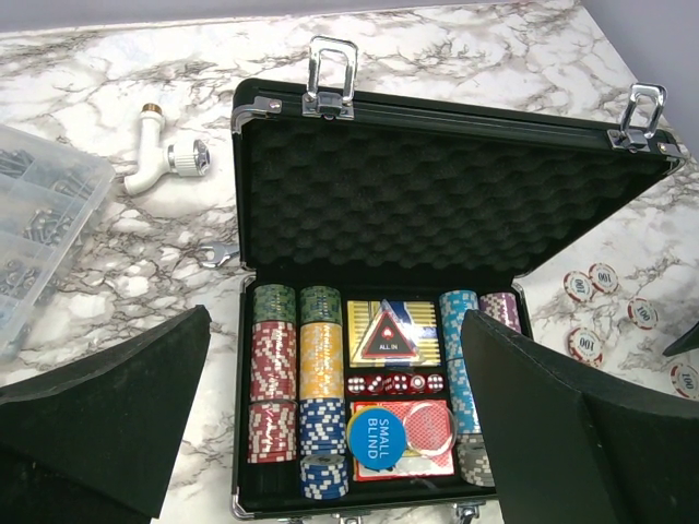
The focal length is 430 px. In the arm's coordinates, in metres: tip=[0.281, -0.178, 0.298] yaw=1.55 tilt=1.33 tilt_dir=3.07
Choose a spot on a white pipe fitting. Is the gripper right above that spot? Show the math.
White pipe fitting: at (186, 158)
Going straight down, the gripper lands at: (287, 408)
Offset right in the picture ≈ -0.120 m
Offset up in the picture ≈ 0.246 m
Picture right, in the arm's axes = (cos(yaw), sin(yaw)) = (cos(1.55), sin(1.55)) = (0.021, 1.000)
Picture up, in the arm's axes = (-sin(yaw), cos(yaw)) = (-1.000, 0.021)
Move = offset right * picture right + offset up * picture up = -0.120 * (0.021, 1.000) + 0.246 * (-1.000, 0.021) = (-0.249, -0.115) m
Target = tip + move = (0.281, -0.178) + (-0.249, -0.115) = (0.032, -0.293) m
Length of the move = sqrt((-0.249)^2 + (-0.115)^2) = 0.274 m
Lined up (within 0.02 m)? 0.274 >= 0.02, so no
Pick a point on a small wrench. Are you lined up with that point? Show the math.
Small wrench: at (224, 251)
Going straight down, the gripper lands at: (287, 408)
Offset right in the picture ≈ -0.072 m
Offset up in the picture ≈ 0.160 m
Picture right, in the arm's axes = (cos(yaw), sin(yaw)) = (cos(1.55), sin(1.55)) = (0.021, 1.000)
Picture up, in the arm's axes = (-sin(yaw), cos(yaw)) = (-1.000, 0.021)
Move = offset right * picture right + offset up * picture up = -0.072 * (0.021, 1.000) + 0.160 * (-1.000, 0.021) = (-0.162, -0.069) m
Target = tip + move = (0.281, -0.178) + (-0.162, -0.069) = (0.119, -0.247) m
Length of the move = sqrt((-0.162)^2 + (-0.069)^2) = 0.176 m
Lined up (within 0.02 m)? 0.176 >= 0.02, so no
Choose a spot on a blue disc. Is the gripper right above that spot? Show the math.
Blue disc: at (377, 436)
Going straight down, the gripper lands at: (287, 408)
Offset right in the picture ≈ 0.079 m
Offset up in the picture ≈ -0.020 m
Picture right, in the arm's axes = (cos(yaw), sin(yaw)) = (cos(1.55), sin(1.55)) = (0.021, 1.000)
Picture up, in the arm's axes = (-sin(yaw), cos(yaw)) = (-1.000, 0.021)
Move = offset right * picture right + offset up * picture up = 0.079 * (0.021, 1.000) + (-0.020) * (-1.000, 0.021) = (0.022, 0.079) m
Target = tip + move = (0.281, -0.178) + (0.022, 0.079) = (0.303, -0.099) m
Length of the move = sqrt(0.022^2 + 0.079^2) = 0.082 m
Lined up (within 0.02 m)? 0.082 >= 0.02, so no
